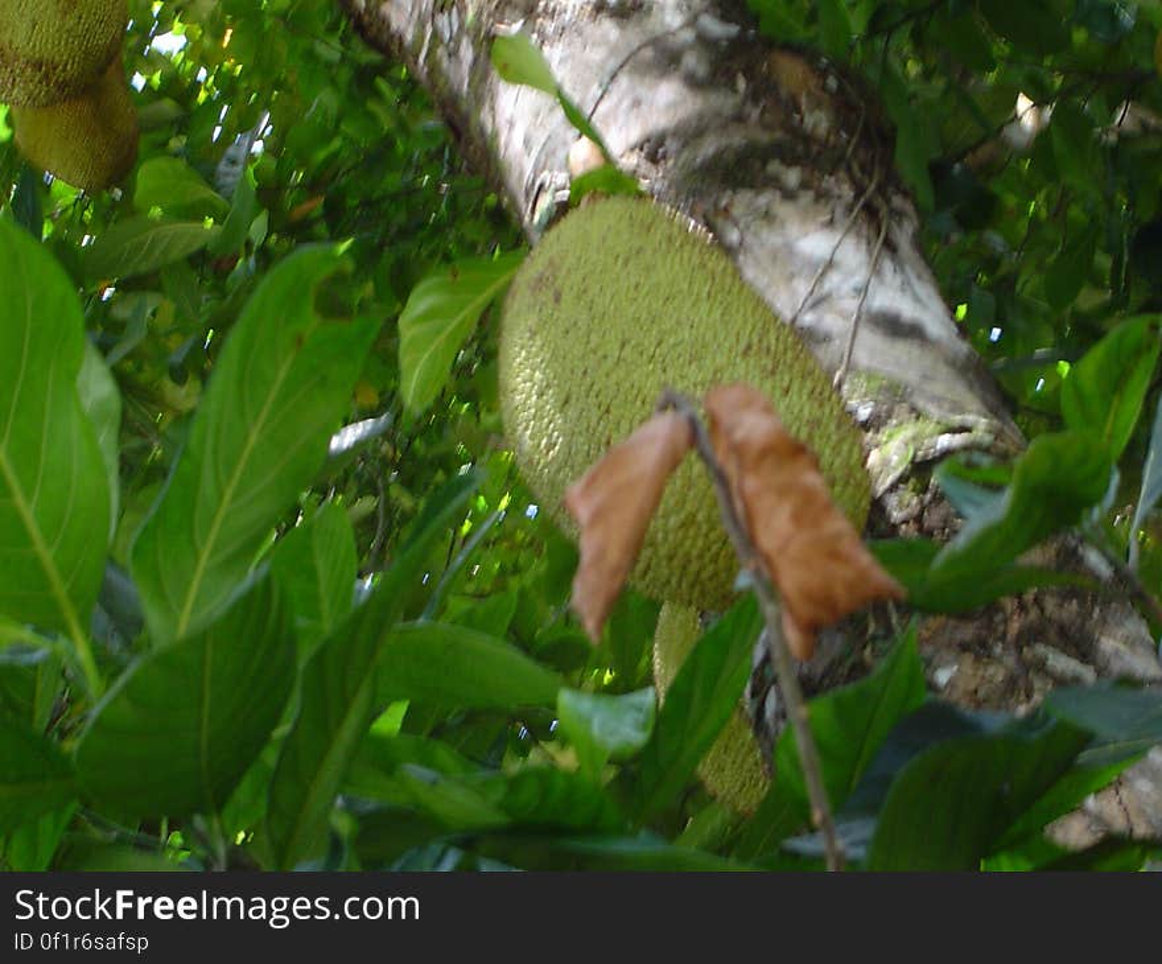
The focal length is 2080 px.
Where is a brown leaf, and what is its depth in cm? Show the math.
Pixel: (791, 519)
Opposite edges: (722, 387), (841, 617)
Span in pixels = √((841 − 722)² + (617 − 387)²) = 259 px
True span ≈ 10.8 cm
Depth = focal length × true span ÷ span in pixels = 2080 × 10.8 ÷ 259 = 86.7 cm
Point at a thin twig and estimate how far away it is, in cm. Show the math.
Pixel: (773, 629)
Opposite edges: (682, 395), (840, 866)
Span in pixels = √((840 − 682)² + (866 − 395)²) = 497 px
True span ≈ 20.0 cm
Depth = focal length × true span ÷ span in pixels = 2080 × 20.0 ÷ 497 = 83.7 cm
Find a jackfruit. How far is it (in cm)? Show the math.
Pixel: (642, 345)
Opposite edges: (547, 234), (860, 527)
Span in pixels = √((860 − 547)² + (527 − 234)²) = 429 px
True span ≈ 35.0 cm
Depth = focal length × true span ÷ span in pixels = 2080 × 35.0 ÷ 429 = 169.7 cm
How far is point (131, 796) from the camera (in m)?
1.081
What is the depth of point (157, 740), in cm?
104.2
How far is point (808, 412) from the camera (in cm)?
159.5
